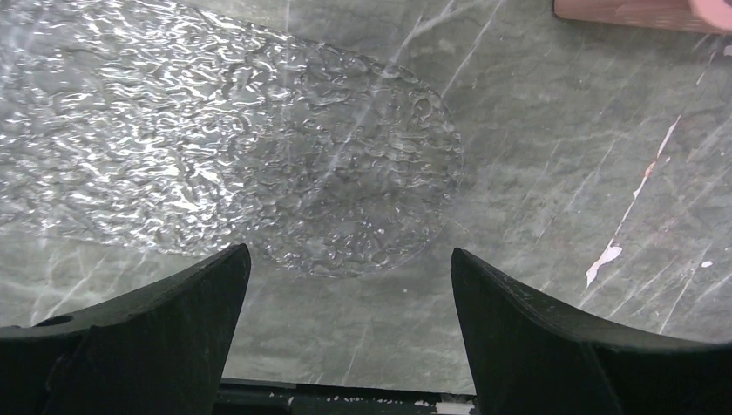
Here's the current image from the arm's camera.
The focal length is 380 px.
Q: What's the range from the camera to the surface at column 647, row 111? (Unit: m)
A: 0.206 m.
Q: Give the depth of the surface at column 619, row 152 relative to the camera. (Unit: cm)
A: 21.4 cm.
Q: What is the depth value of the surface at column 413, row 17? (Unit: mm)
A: 170 mm.
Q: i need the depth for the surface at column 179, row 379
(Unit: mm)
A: 93 mm.
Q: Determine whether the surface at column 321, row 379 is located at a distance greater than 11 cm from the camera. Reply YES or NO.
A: YES.
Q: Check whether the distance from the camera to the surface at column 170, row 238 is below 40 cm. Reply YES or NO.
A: YES.
